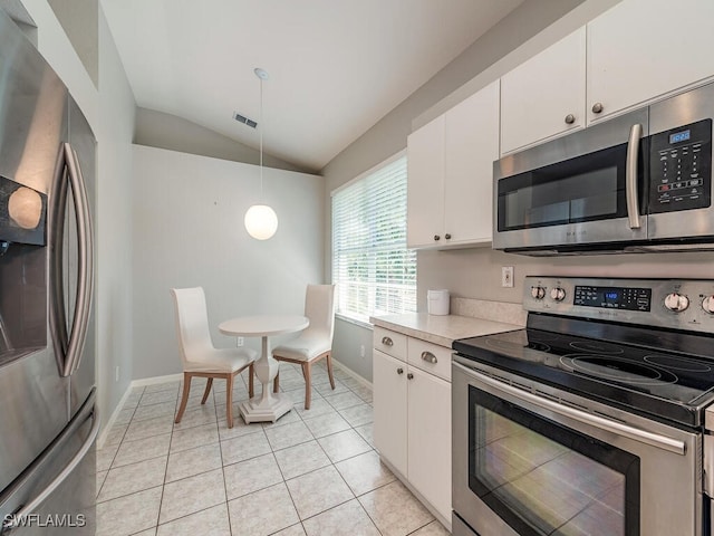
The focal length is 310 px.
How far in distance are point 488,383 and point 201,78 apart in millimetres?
3518

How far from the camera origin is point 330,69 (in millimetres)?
2480

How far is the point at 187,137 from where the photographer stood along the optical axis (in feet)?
12.8

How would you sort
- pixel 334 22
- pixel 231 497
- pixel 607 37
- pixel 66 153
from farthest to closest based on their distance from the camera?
pixel 334 22
pixel 231 497
pixel 607 37
pixel 66 153

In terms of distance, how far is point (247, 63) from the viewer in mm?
2598

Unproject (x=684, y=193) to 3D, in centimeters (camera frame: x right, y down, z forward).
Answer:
(99, -22, 92)

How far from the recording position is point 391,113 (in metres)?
2.86

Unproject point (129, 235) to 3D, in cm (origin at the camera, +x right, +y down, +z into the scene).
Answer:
(-236, -34, 318)

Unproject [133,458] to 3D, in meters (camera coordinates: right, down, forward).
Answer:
(-1.47, 1.25, 2.02)

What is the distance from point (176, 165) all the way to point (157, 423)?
2.64 metres

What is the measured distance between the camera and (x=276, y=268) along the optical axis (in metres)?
4.02

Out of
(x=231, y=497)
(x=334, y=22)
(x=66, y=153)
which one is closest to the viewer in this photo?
(x=66, y=153)

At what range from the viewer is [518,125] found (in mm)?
1411

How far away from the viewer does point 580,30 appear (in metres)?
1.19

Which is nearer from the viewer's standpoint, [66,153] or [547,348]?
[66,153]

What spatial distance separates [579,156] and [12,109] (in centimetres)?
172

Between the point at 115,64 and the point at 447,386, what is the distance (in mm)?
3618

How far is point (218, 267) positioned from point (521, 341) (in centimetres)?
337

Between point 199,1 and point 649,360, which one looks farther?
point 199,1

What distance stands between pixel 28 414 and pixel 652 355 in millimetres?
1860

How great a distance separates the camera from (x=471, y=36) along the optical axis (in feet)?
6.39

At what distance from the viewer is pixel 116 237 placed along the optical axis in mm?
2670
